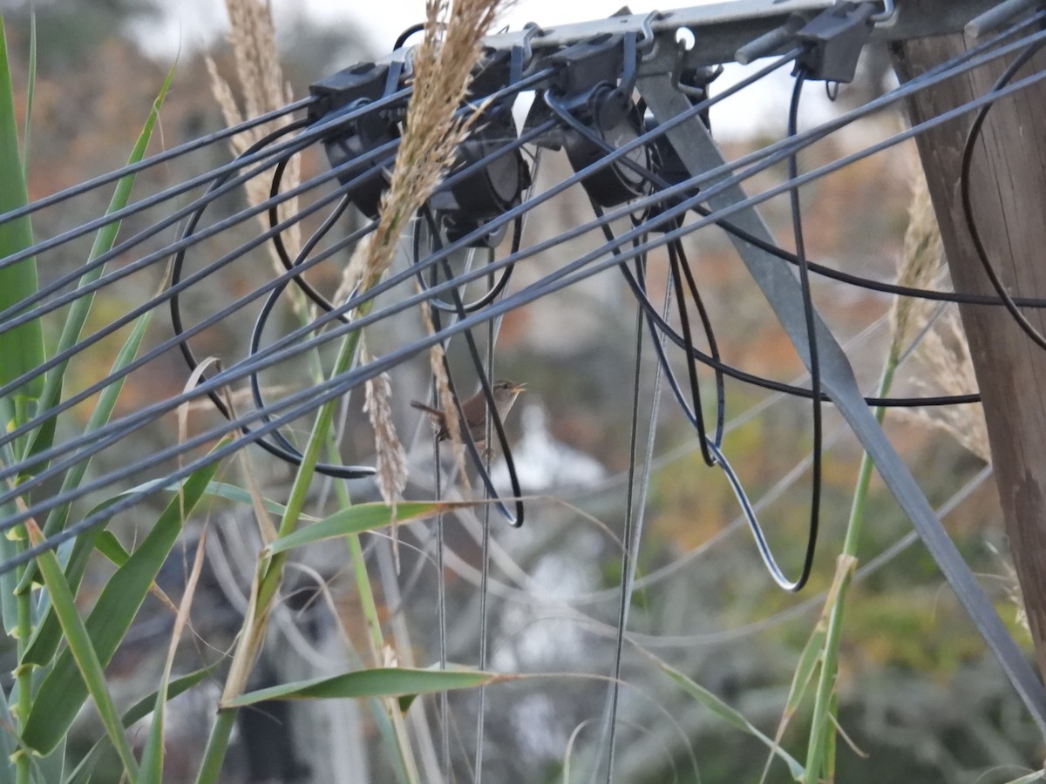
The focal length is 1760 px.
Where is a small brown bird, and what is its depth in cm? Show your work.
Pixel: (475, 411)
Opposite edges: (434, 427), (522, 390)
Apparent size = √((522 − 434)² + (427 − 390)²) = 95 px
Real size ≈ 8.5 cm
Depth = focal length × real size ÷ apparent size = 1760 × 8.5 ÷ 95 = 157.5 cm
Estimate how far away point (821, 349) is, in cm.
86.3
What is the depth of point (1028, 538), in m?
0.926
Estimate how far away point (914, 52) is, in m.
0.877
